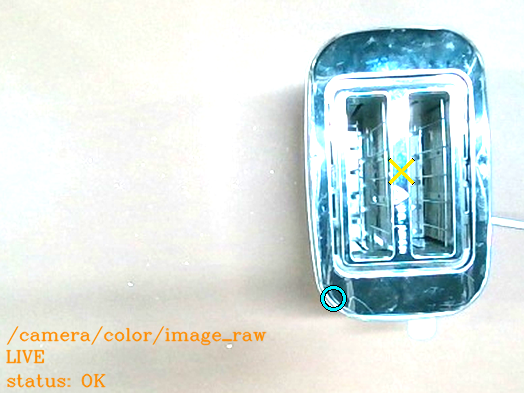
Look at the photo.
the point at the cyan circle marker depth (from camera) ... 0.438 meters
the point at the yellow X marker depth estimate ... 0.433 meters
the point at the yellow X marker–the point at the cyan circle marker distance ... 0.121 meters
